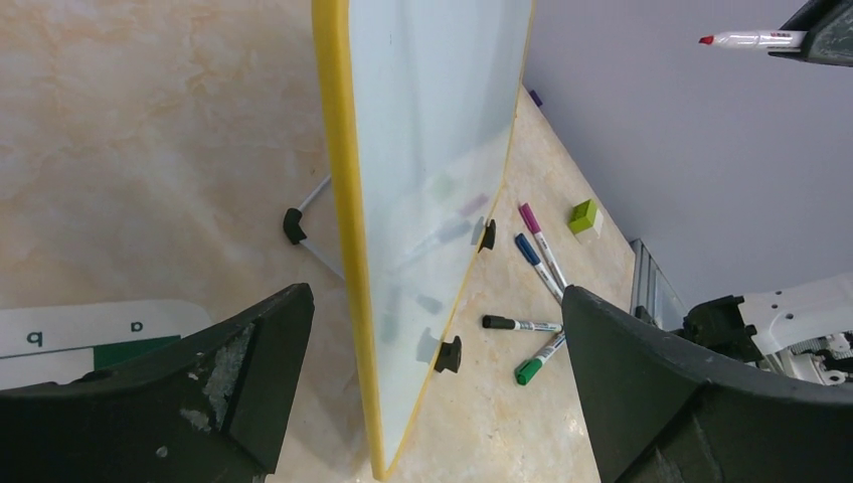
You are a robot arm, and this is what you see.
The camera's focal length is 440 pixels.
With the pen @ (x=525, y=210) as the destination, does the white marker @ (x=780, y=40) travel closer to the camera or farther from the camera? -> Farther
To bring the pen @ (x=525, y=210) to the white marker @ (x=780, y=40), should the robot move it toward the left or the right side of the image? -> Right
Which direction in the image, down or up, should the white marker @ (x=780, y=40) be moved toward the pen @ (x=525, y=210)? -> Down
